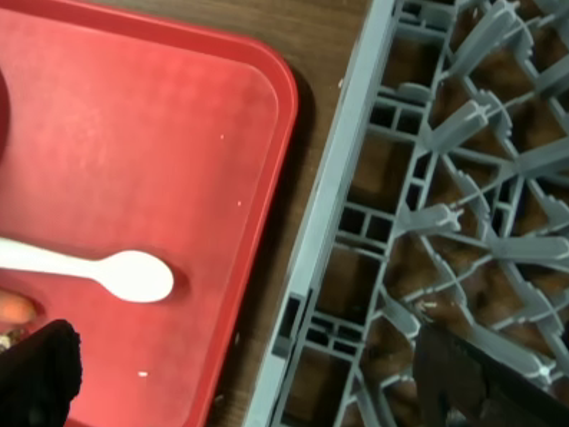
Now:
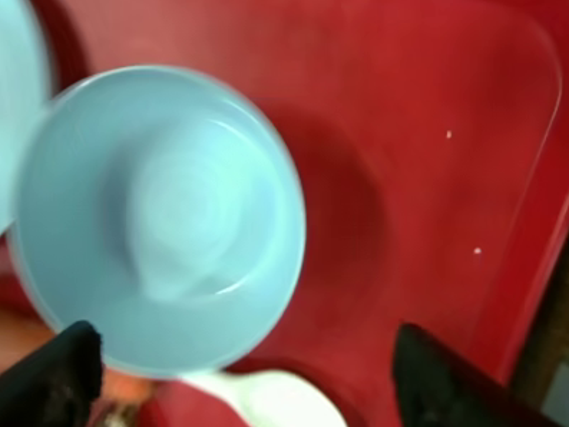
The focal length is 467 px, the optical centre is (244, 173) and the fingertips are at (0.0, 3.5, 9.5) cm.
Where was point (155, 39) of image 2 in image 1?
[53, 81]
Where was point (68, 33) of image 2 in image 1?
out of view
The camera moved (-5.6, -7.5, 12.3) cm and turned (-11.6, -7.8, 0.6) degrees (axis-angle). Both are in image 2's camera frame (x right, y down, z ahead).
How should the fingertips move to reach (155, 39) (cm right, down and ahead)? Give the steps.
Same point in image 1: (53, 81)
Lens distortion: small
Corrected for the turn = (53, 81) rotated by (11.6, 7.8, -0.6) degrees = (113, -14)
Disparity in y = -14 - 39 = -53 px
Pixels from centre = -14 - 173 = -187 px
Depth = (focal length * move down - pixels from centre * move ahead) / disparity = (467 * (-7.5) - (-187) * 12.3) / (-53) = (-3502.5 - (-2300.1)) / (-53) = -1202.4 / (-53) = 22.7 cm
Right of the camera = (x - centre x) * depth / focal length = (155 - 244) * 22.7 / 467 = -4.3 cm
Down from the camera = (y - centre y) * depth / focal length = (39 - 173) * 22.7 / 467 = -6.5 cm
Offset = (right, down, depth) - fingertips = (-4.3, -6.5, 22.7) - (0.0, 3.5, 9.5) = (-4.3, -10.0, 13.2) cm
Between the fingers? no
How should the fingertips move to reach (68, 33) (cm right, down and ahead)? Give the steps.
Same point in image 1: out of view, so can't triangulate
Depth ≈ 23.8 cm
Right of the camera = (x - centre x) * depth / focal length = (68 - 244) * 23.8 / 467 = -9.0 cm
Down from the camera = (y - centre y) * depth / focal length = (33 - 173) * 23.8 / 467 = -7.1 cm
Offset = (right, down, depth) - fingertips = (-9.0, -7.1, 23.8) - (0.0, 3.5, 9.5) = (-9.0, -10.6, 14.3) cm
Between the fingers? no
